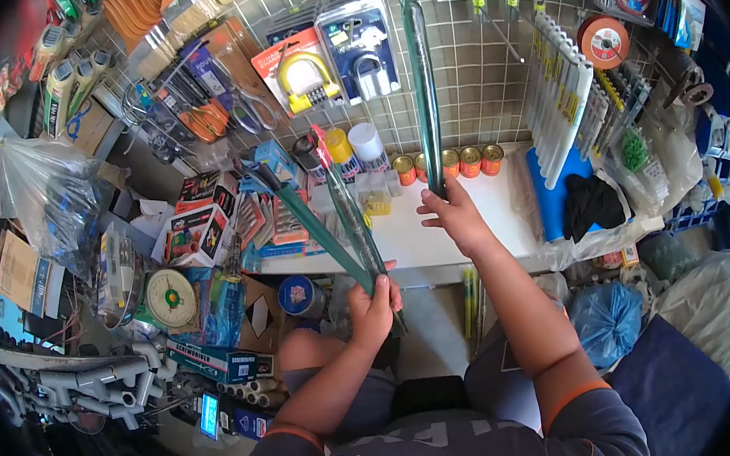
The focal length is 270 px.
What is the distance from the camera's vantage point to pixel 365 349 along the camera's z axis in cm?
40.0

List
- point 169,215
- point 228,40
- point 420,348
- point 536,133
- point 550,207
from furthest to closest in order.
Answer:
point 420,348
point 169,215
point 550,207
point 536,133
point 228,40

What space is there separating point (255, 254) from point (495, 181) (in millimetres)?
675

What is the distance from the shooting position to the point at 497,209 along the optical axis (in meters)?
0.60

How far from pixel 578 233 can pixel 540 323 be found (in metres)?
0.29

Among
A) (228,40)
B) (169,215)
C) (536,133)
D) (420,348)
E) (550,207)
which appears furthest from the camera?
(420,348)

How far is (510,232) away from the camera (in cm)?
57.1

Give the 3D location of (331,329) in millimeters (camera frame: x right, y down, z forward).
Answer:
(-103, 313, 778)

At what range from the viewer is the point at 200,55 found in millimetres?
330

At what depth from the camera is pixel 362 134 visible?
0.53 m

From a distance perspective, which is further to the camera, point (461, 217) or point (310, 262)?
point (310, 262)

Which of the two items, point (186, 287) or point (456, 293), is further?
point (456, 293)

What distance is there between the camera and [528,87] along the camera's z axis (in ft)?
1.41

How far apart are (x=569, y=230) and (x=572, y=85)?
327 mm

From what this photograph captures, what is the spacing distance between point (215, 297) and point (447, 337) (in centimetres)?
73.0

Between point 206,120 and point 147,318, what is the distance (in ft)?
1.53

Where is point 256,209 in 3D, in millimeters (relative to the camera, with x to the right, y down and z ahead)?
(-279, -45, 642)

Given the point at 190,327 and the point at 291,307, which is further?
the point at 291,307

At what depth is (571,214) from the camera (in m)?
0.44

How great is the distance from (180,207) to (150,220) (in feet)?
0.41

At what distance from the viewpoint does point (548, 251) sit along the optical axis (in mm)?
490

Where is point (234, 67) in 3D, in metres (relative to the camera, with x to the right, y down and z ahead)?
(-0.234, -0.283, 0.366)

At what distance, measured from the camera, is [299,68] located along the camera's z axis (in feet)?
1.14
